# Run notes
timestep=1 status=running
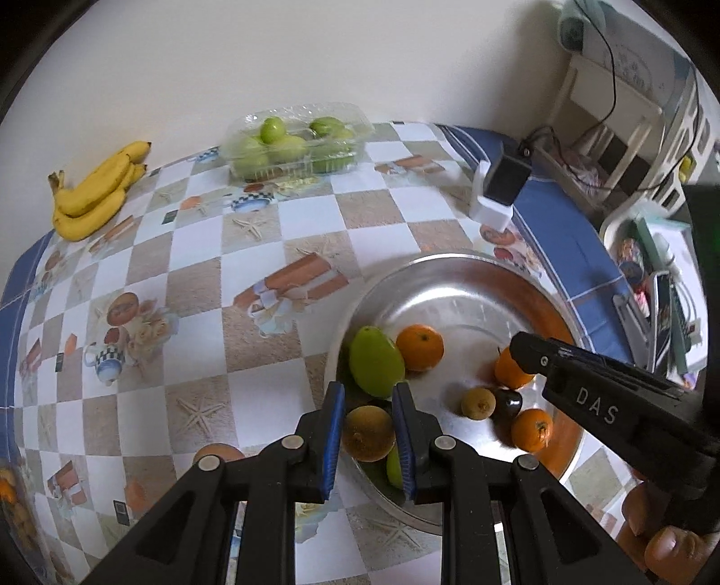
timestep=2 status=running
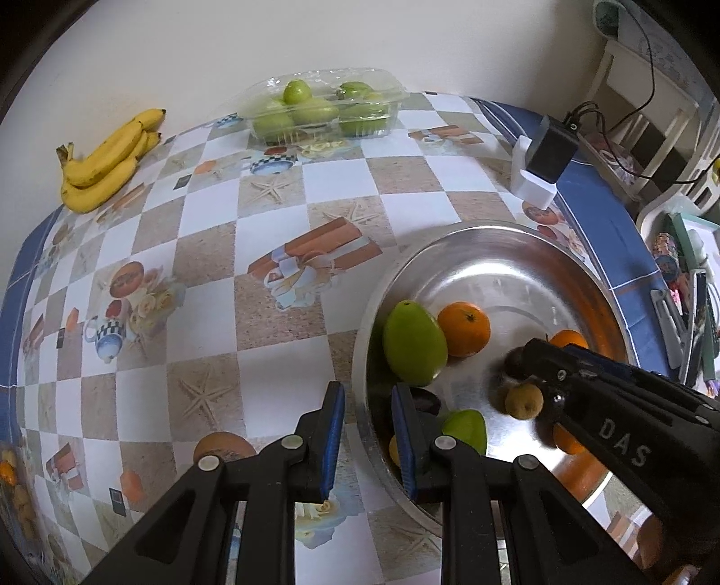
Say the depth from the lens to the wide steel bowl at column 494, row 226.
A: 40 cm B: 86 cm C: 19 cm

C: 19 cm

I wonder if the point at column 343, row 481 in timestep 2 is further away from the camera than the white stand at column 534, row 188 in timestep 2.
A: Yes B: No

B: No

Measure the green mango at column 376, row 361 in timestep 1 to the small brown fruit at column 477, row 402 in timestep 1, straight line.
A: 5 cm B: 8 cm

B: 8 cm

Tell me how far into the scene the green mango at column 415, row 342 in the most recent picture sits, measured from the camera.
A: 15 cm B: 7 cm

A: 15 cm

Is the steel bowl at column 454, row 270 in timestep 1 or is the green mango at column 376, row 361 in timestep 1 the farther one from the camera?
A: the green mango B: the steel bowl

B: the steel bowl

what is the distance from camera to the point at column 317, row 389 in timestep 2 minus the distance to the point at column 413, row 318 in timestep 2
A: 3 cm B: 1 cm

A: 3 cm

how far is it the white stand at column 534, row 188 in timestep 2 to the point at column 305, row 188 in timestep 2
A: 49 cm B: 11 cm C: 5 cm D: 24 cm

D: 24 cm

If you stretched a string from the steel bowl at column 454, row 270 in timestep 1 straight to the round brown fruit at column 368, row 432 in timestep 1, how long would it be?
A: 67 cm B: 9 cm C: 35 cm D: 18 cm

D: 18 cm

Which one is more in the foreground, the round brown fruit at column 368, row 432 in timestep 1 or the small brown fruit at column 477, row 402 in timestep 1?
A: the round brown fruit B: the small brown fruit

A: the round brown fruit

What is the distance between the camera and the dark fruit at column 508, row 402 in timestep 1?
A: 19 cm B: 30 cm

A: 19 cm

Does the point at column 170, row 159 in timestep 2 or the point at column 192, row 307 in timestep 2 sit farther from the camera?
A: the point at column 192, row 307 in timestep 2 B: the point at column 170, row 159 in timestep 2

B: the point at column 170, row 159 in timestep 2

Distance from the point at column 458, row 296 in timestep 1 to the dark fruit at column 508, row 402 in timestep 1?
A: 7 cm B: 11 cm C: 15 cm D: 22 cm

B: 11 cm

